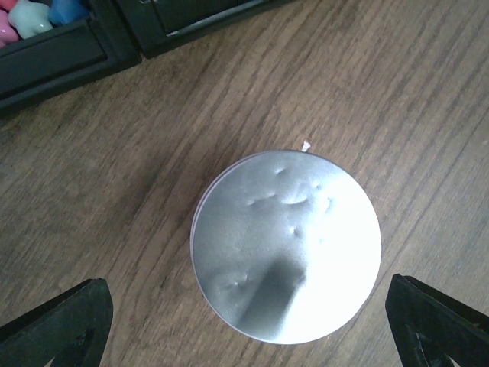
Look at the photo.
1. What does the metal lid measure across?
0.081 metres
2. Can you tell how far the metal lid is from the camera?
0.126 metres
